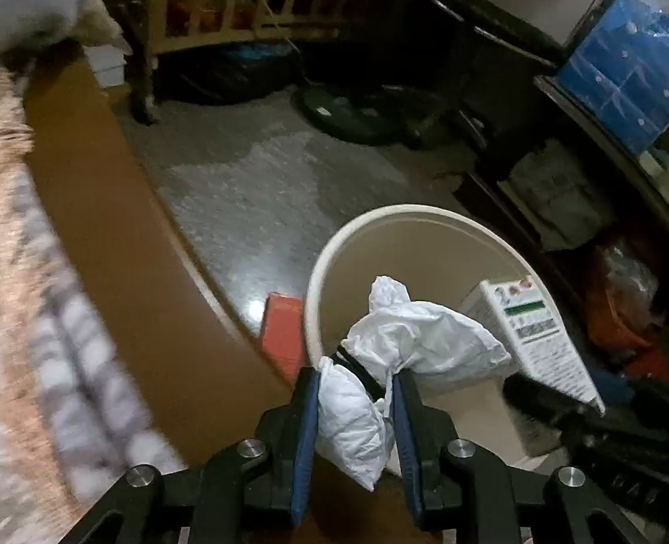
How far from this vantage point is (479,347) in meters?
0.11

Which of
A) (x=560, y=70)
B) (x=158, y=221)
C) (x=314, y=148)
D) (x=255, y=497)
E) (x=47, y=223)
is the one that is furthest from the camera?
(x=314, y=148)

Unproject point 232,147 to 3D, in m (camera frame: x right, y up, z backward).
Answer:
(-0.259, 0.314, -0.865)

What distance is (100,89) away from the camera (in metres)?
0.22

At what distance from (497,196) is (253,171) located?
2.066 feet

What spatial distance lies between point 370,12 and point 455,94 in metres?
0.39

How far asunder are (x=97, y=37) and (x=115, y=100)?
2.222 feet

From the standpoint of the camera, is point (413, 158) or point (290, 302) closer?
point (290, 302)

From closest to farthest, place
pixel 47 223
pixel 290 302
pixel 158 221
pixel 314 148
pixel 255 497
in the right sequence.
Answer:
pixel 255 497, pixel 47 223, pixel 158 221, pixel 290 302, pixel 314 148

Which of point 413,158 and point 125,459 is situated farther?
point 413,158

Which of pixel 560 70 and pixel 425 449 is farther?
pixel 560 70

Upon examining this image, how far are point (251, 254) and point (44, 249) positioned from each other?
1.963ft

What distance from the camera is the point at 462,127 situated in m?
1.13

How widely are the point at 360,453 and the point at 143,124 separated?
100.6 cm

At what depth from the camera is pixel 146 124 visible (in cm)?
83.2

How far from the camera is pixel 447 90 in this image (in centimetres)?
108.4

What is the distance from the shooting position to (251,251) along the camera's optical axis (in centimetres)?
71.6

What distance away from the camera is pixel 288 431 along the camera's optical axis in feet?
0.28

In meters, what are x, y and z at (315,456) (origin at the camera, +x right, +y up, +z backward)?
(-0.008, -0.068, -0.125)

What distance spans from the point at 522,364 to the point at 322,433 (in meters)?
0.11

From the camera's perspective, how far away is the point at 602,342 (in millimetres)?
705

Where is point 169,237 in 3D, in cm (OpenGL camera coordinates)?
(-8.0, 1.7, -16.5)

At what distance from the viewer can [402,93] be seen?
44.69 inches
